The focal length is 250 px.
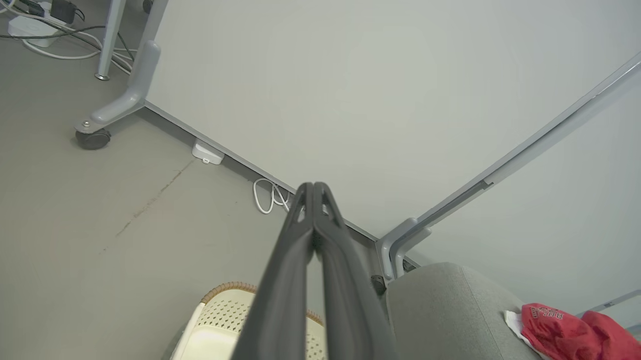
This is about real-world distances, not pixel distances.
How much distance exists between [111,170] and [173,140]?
21.3 cm

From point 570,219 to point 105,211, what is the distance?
4.679 feet

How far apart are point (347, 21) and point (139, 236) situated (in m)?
0.68

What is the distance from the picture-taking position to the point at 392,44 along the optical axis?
0.59 meters

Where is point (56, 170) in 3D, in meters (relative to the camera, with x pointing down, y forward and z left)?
(-0.003, 0.504, 0.571)

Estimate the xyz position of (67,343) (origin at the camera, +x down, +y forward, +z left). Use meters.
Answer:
(0.267, 0.352, 0.394)

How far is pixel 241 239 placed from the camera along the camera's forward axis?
68.0 cm

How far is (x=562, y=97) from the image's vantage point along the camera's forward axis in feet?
2.08

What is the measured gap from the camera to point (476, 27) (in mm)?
560

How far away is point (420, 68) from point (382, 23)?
14.8 centimetres

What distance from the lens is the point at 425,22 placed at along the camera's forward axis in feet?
1.84

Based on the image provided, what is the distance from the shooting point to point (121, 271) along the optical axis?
462mm

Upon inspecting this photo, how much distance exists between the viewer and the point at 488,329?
48.0 centimetres

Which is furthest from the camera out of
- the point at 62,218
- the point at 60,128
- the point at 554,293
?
the point at 554,293

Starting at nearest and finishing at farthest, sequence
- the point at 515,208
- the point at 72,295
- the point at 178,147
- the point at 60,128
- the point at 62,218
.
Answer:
1. the point at 72,295
2. the point at 62,218
3. the point at 60,128
4. the point at 178,147
5. the point at 515,208

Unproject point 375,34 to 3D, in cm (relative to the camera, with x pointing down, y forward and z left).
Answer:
(-33.0, 58.1, -13.2)

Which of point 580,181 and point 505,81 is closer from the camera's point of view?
point 505,81

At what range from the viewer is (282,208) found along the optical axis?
2.841 feet

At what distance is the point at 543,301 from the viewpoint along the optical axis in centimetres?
115.8

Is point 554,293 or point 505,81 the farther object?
point 554,293

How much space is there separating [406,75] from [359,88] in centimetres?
12.3

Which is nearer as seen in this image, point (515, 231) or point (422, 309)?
point (422, 309)

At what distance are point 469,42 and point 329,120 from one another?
392 millimetres
